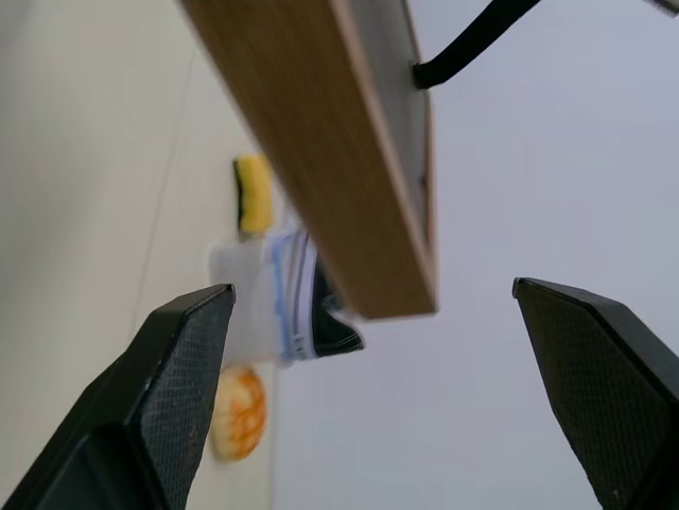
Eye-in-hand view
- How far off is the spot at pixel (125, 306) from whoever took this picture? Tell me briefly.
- Looking through the camera, the spot at pixel (125, 306) is about 26.1 centimetres away.
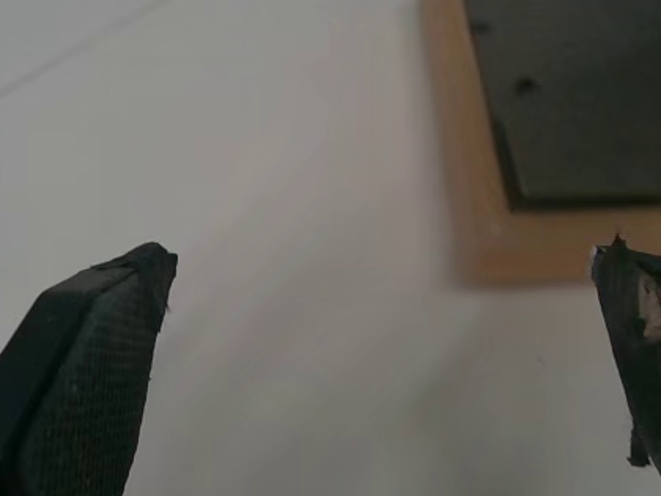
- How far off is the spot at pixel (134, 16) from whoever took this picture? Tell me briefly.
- Looking through the camera, the spot at pixel (134, 16) is about 21.8 centimetres away.
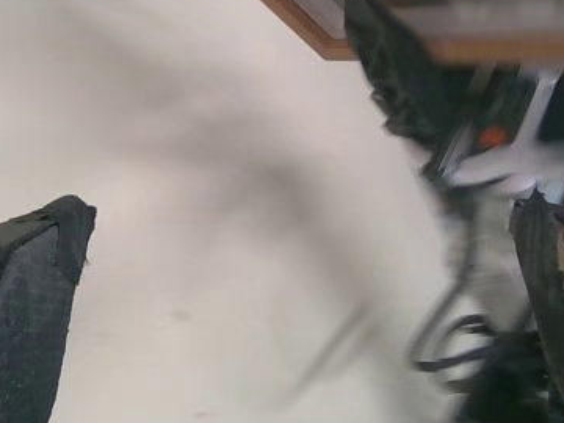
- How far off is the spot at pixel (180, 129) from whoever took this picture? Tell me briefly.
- Looking through the camera, the spot at pixel (180, 129) is about 31.0 centimetres away.
